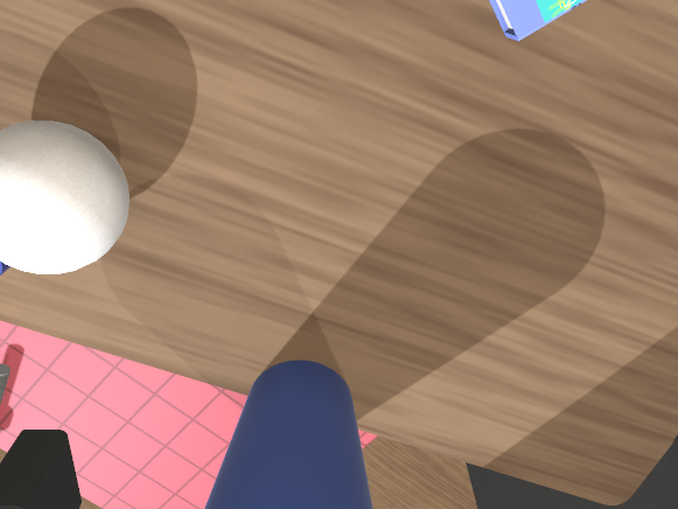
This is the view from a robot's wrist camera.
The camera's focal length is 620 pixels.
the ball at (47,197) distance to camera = 206 mm
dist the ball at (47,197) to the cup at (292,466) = 125 mm
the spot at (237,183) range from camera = 259 mm
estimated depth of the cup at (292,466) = 219 mm
